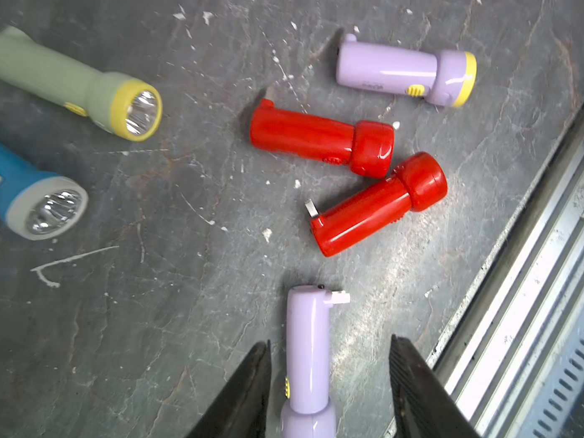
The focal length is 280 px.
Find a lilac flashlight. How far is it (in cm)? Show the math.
Pixel: (436, 77)
Edges: (337, 60), (474, 82)
Apparent size = sqrt((474 - 337)**2 + (82 - 60)**2) = 139 px
Real size ~ 12.0 cm
Depth = focal length * real size / apparent size = 280 * 12.0 / 139 = 24.2 cm
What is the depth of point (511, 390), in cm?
27.7
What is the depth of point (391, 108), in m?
0.279
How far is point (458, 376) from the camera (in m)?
0.272
